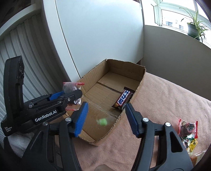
what depth is the small green candy @ column 103, row 122 at
In metres, please. Answer: roughly 0.20 m
Tell me the distance between the camera and the cardboard box @ column 118, row 73. In metres, please. Answer: roughly 0.33 m
What distance is the chocolate bar @ column 123, row 100 from the camera at? In metres, please. Answer: roughly 0.21 m
how far away is pixel column 83, row 85 from the camera in this shot
In metres, please. Answer: roughly 0.27 m
What is the distance between the cardboard box @ column 118, row 73 and the chocolate bar @ column 123, row 100, measured point to point? In metres, please. Answer: roughly 0.14 m
